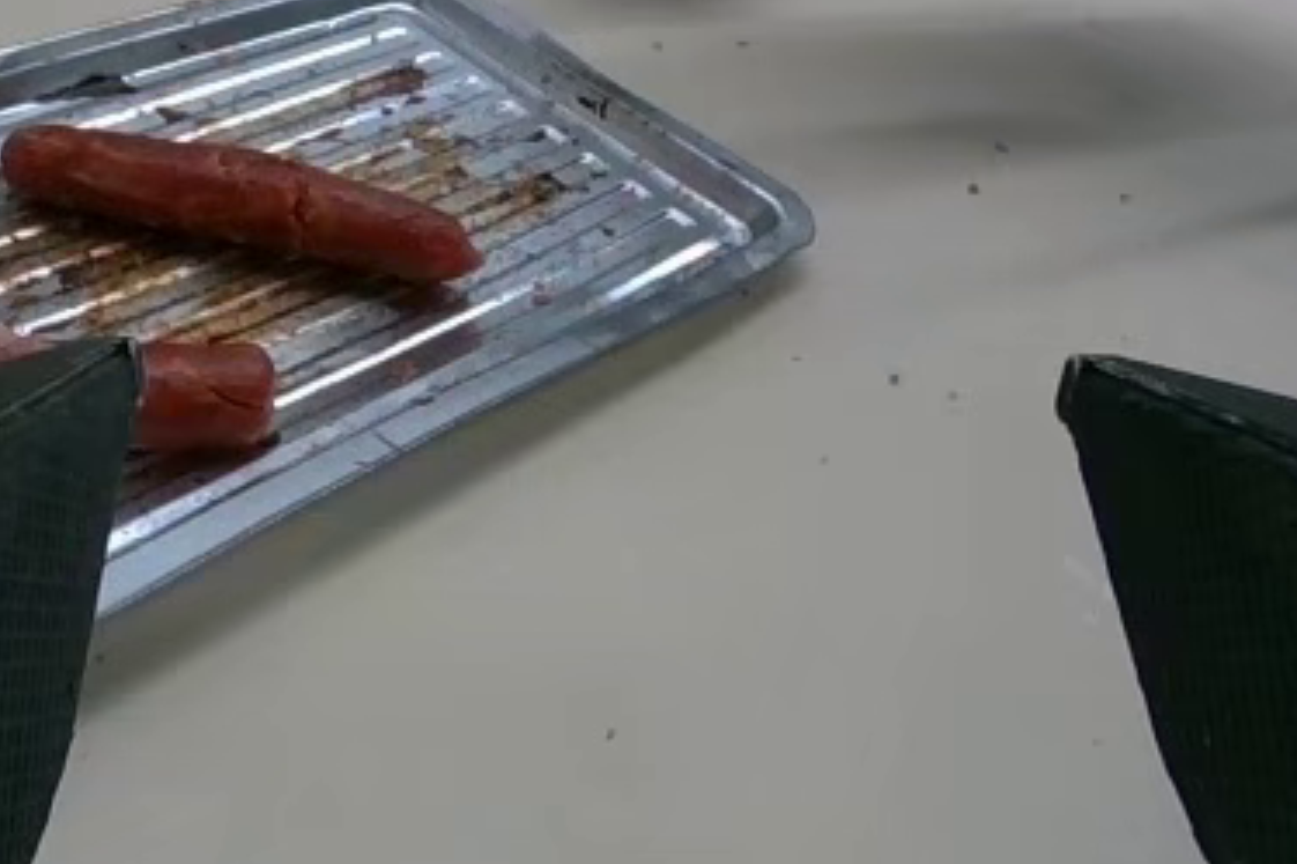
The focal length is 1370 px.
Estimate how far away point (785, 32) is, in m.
0.405
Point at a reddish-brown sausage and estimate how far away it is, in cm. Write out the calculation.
Pixel: (227, 192)
Edge pixels: (5, 147), (474, 245)
Apparent size = sqrt((474 - 5)**2 + (245 - 147)**2) = 479 px
Real size ~ 8.9 cm
Distance from the camera = focal length * real size / apparent size = 1370 * 8.9 / 479 = 25.5 cm
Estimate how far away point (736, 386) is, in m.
0.263
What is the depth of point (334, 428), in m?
0.226
